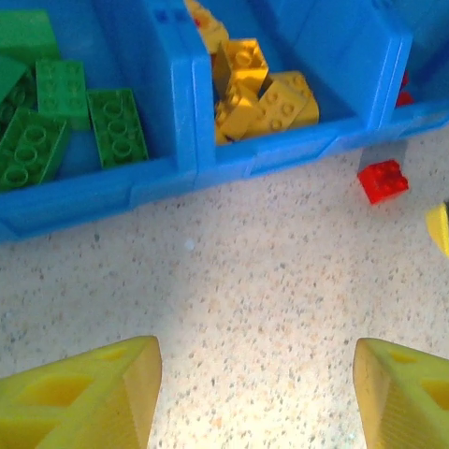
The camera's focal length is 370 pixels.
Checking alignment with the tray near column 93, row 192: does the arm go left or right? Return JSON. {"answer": "left"}
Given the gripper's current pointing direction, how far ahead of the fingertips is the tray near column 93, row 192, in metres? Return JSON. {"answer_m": 0.121}
